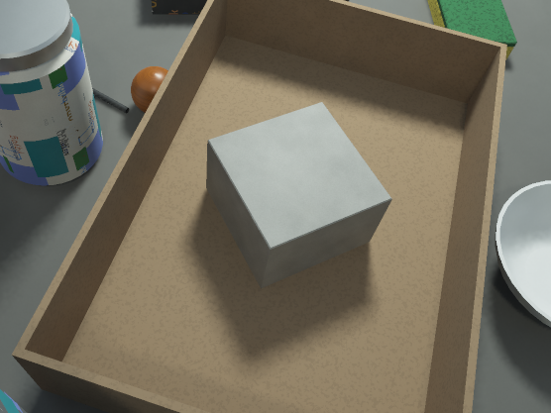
Q: For this image, determine the depth of the jar at x=26, y=76. I need it in millimeters.
A: 365 mm
Q: distance the box at x=293, y=192 and the jar at x=26, y=76
I need it in millimeters.
A: 194 mm
Q: Between the sponge at x=470, y=8 and the spot at pixel x=69, y=329, which is at greater depth?
A: the sponge at x=470, y=8
